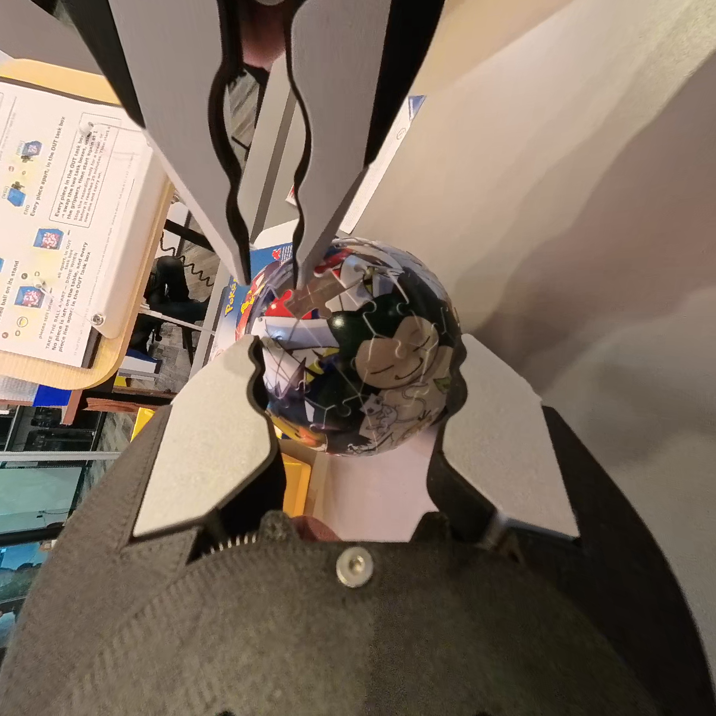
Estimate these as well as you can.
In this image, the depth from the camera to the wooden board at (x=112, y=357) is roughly 30.9 centimeters.
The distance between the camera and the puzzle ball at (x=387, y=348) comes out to 12.9 centimeters.
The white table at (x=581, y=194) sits 18.0 centimeters from the camera.
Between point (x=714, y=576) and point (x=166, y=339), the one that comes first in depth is point (x=714, y=576).
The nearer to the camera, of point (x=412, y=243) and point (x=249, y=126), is point (x=412, y=243).
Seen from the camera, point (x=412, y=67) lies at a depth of 8.6 centimeters.
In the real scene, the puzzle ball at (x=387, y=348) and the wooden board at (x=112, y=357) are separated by 32.1 centimeters, point to point.
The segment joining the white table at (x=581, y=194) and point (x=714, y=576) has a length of 19.4 centimeters.
